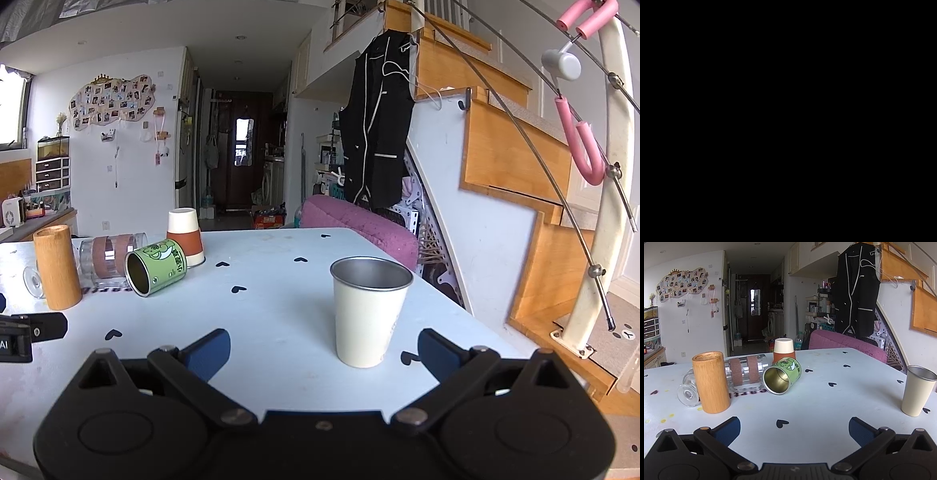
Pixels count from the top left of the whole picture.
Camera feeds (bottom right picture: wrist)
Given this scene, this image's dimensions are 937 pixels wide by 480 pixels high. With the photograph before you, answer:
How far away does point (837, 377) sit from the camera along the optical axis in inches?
19.43

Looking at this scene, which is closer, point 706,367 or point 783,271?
point 706,367

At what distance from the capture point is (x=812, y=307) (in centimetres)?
200.4

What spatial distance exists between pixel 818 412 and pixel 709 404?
0.231 meters

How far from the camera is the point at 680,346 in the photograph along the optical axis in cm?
221.0

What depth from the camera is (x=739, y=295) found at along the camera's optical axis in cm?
397.2

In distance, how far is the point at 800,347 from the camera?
91.96 inches

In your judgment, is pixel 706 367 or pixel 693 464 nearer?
pixel 693 464

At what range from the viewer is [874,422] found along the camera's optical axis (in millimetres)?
286

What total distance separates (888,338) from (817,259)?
1.127 meters

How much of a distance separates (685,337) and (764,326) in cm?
241.2

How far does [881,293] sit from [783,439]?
36.38 inches

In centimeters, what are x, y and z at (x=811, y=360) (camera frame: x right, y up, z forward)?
(8.3, 0.5, 65.7)

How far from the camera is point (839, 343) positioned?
1.012 meters

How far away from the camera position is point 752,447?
232 millimetres

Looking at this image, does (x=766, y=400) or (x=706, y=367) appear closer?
(x=706, y=367)

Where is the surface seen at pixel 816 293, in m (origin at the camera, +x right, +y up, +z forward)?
(0.421, 1.114, 2.494)
